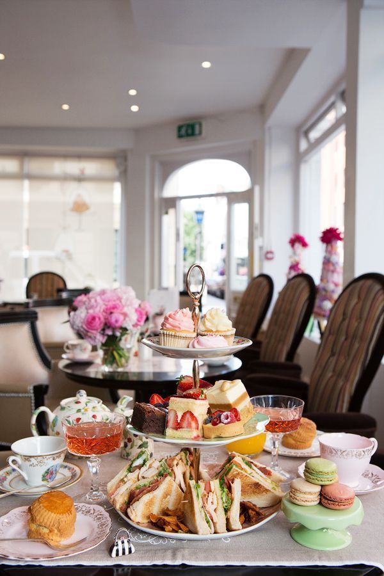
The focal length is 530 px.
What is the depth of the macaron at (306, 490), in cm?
87.1
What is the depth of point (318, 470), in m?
0.889
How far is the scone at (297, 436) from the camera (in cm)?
129.7
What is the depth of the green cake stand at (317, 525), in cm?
84.8
